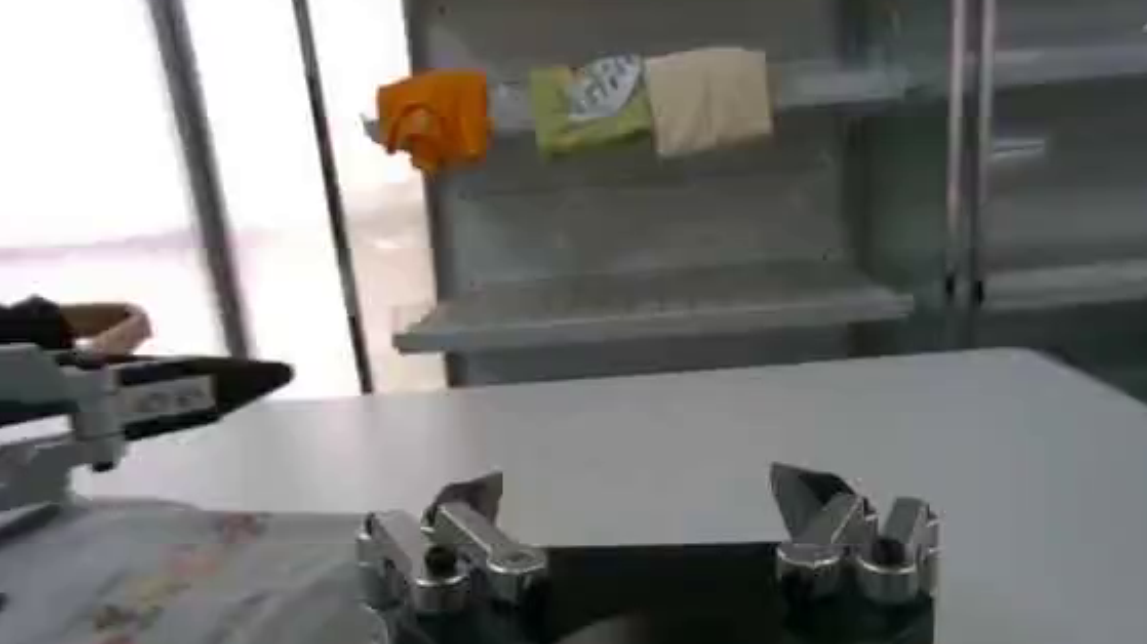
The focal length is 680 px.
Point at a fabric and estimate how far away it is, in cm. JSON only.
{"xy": [591, 97], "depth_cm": 109.3}
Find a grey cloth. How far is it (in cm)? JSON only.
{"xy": [163, 593], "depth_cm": 34.7}
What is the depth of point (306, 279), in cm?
181.8
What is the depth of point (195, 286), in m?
1.875
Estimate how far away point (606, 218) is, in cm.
150.1
